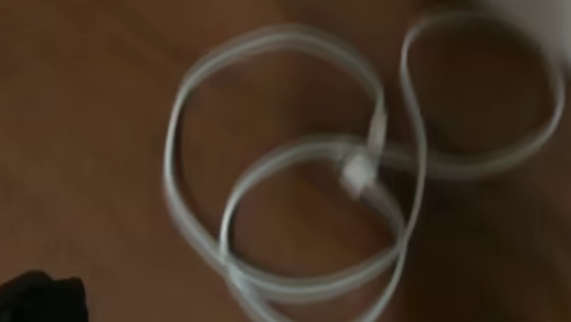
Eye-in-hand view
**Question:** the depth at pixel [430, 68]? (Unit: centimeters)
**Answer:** Roughly 33.0 cm

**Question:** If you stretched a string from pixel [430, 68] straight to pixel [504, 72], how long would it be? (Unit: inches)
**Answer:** Roughly 1.7 in

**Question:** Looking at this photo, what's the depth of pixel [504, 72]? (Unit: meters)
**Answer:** Roughly 0.331 m

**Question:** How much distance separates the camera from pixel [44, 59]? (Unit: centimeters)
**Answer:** Roughly 32.1 cm

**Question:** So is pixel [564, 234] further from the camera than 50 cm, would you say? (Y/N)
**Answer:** N

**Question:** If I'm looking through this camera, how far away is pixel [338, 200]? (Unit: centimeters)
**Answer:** Roughly 30.7 cm

